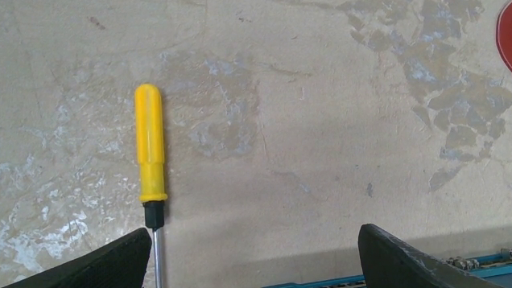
How far to the left or right of where the gripper is pointing is the yellow screwdriver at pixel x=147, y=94 (millimeters)? Just the number. Use signs: + is left. 79
